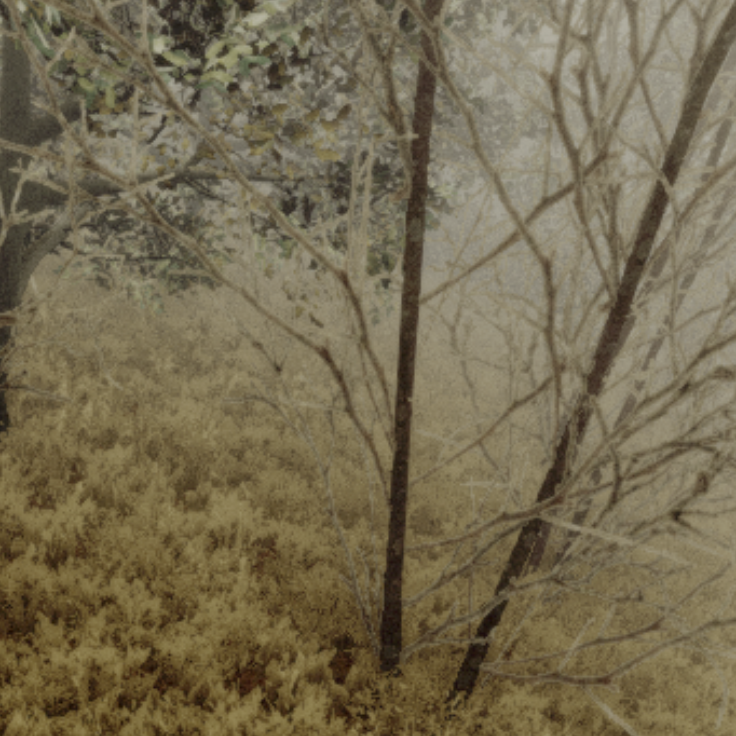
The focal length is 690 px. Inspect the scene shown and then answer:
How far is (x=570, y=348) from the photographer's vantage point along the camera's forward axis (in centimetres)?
406

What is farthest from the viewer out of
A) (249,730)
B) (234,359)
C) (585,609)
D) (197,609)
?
(234,359)

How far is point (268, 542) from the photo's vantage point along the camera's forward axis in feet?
23.4

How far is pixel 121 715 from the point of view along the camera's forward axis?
4320mm

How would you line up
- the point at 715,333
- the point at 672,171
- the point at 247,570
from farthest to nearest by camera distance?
1. the point at 247,570
2. the point at 672,171
3. the point at 715,333

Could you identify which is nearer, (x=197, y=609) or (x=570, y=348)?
(x=570, y=348)

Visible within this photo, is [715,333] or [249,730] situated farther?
[249,730]

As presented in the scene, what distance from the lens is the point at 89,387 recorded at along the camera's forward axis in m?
8.72

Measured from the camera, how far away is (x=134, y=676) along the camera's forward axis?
15.7ft

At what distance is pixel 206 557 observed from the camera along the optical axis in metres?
6.37

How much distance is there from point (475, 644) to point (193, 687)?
2027mm

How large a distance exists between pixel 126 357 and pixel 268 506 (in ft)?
12.7

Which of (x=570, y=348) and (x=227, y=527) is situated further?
(x=227, y=527)

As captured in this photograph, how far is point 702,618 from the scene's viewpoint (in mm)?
7126

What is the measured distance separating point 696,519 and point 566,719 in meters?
6.32

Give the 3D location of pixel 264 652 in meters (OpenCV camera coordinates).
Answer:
(-0.82, 2.29, 5.34)

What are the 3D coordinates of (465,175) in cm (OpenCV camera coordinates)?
(237, -439, 1693)

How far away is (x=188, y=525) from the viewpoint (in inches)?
262

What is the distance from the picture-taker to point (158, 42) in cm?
446

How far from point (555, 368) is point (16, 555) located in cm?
463

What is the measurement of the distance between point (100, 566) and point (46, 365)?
3.53 metres

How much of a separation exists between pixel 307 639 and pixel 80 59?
453cm

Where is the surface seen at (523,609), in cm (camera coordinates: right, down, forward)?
(160, 250, 671)
